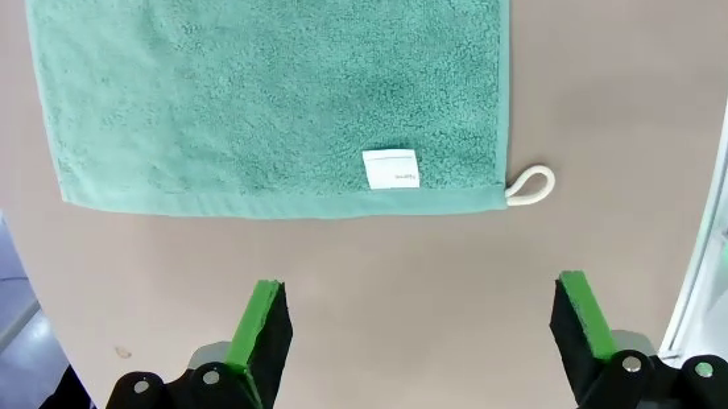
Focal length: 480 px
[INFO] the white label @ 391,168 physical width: 3.2 cm
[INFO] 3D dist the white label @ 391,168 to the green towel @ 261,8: 12.3 cm
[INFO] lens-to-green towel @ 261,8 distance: 25.7 cm
